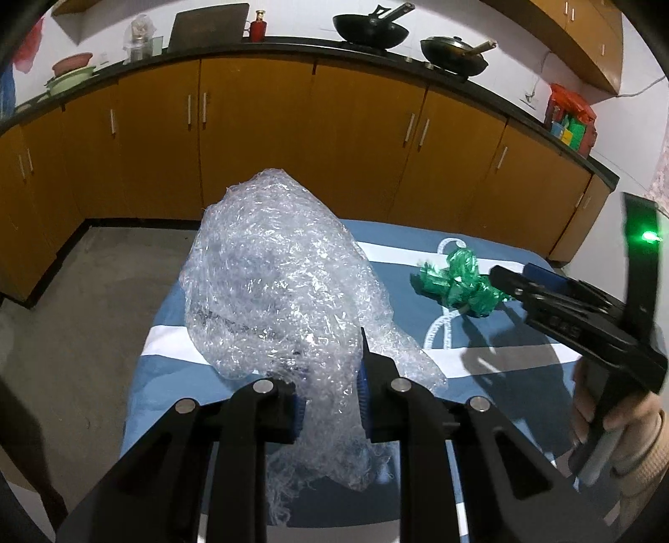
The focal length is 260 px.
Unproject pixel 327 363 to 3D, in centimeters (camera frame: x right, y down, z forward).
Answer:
(-0.3, 3.9, 10.6)

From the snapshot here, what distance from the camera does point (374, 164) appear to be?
2.842ft

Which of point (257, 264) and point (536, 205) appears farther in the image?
point (536, 205)

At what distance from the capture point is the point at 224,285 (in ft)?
0.47

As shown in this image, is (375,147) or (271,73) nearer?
(271,73)

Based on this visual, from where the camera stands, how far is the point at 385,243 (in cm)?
29.0

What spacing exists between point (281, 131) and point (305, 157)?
0.13m

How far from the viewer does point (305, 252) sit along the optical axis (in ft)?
0.46

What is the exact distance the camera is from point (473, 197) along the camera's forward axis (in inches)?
38.02

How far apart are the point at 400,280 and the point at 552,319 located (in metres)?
0.15

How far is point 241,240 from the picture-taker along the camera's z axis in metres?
0.14

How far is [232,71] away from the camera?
59.0cm

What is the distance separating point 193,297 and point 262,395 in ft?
0.34

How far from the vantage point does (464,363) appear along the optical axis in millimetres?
187

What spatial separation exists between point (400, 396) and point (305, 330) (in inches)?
2.31

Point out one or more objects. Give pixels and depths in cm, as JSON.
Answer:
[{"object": "blue striped table", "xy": [480, 347], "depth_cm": 20.1}, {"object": "green bag", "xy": [460, 284], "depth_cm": 22.0}]

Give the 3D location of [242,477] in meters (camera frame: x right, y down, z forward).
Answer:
(-0.020, 0.045, 0.041)

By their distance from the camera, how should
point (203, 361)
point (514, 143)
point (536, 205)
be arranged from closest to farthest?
point (203, 361) → point (514, 143) → point (536, 205)
